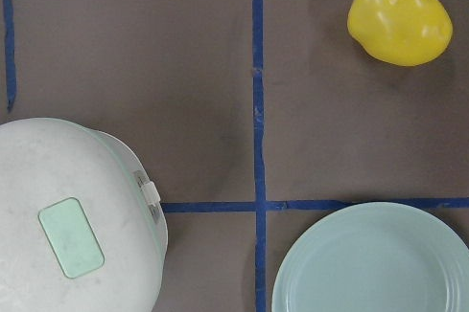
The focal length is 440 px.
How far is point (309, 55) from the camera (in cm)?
43.1
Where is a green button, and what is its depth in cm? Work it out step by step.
Pixel: (71, 236)
Edges: (56, 204), (87, 272)
Size in pixels = sqrt((87 - 56)^2 + (272 - 204)^2) = 75 px
Real size: about 4.4 cm
Depth = focal length * real size / size in pixels = 440 * 4.4 / 75 = 25.8 cm
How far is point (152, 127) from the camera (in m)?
0.442
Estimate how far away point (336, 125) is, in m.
0.436
